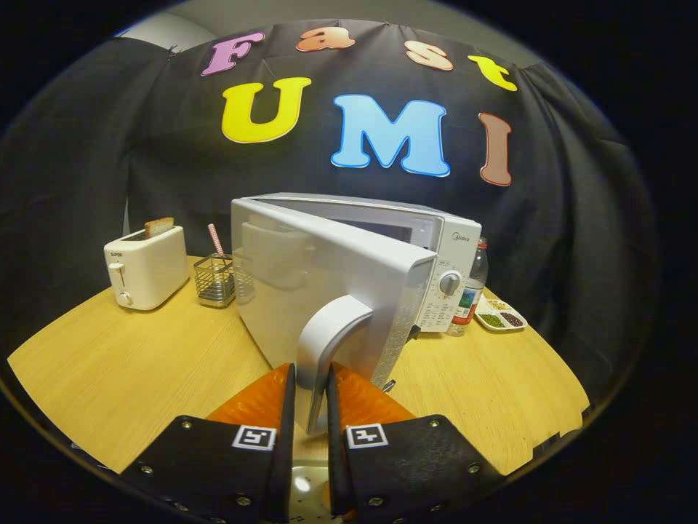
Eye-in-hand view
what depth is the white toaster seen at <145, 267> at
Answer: 34.2 cm
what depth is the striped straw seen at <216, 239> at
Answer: 50.9 cm
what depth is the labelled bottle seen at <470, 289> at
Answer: 40.2 cm
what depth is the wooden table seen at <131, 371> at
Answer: 20.4 cm
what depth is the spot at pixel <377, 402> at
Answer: 9.2 cm
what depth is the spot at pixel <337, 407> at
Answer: 8.7 cm
